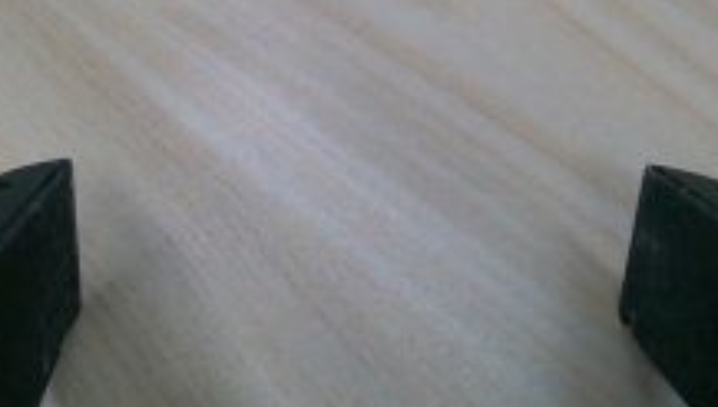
| range offset the surface at (580, 21) behind the surface at (627, 322) | 2.4 centimetres |
| line length the surface at (150, 134) to the surface at (627, 322) | 7.7 centimetres |
| the surface at (150, 134) depth (from camera) | 11.3 centimetres |
| depth margin the surface at (660, 81) over the surface at (100, 352) | 2.9 centimetres |
| true distance the surface at (100, 352) to the surface at (580, 21) | 9.8 centimetres |
| viewer distance to the surface at (177, 382) | 9.8 centimetres |
